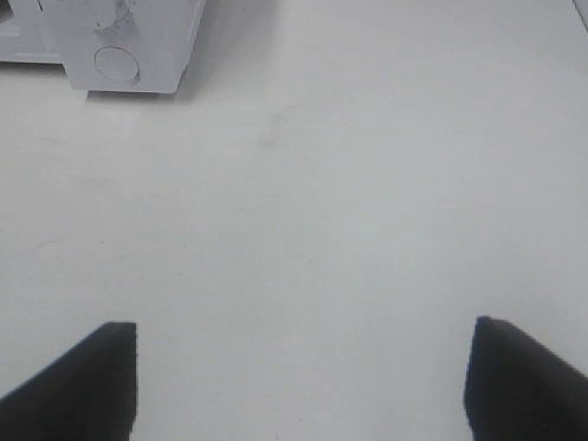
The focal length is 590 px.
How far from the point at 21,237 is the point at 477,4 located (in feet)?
1.664

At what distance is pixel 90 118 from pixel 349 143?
22.8 centimetres

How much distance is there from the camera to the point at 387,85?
54.9cm

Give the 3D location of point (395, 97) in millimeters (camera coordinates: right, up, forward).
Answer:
(93, 113, 538)

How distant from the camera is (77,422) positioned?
0.091 metres

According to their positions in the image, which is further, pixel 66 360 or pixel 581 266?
pixel 581 266

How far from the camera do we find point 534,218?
44.9 centimetres

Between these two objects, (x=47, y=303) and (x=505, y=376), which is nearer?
(x=505, y=376)

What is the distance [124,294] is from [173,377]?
0.072 m

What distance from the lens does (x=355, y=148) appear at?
1.628 feet

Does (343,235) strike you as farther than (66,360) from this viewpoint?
Yes

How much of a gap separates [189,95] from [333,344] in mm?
279

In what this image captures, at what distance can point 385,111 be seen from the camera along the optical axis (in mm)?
527

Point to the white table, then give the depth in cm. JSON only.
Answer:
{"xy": [315, 161], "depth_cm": 48.7}

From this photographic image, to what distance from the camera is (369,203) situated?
45.8cm

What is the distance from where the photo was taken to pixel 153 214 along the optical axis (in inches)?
17.84

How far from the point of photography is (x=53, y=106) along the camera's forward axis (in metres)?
0.532

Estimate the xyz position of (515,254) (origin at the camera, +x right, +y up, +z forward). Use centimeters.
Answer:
(16.0, -2.5, 42.7)
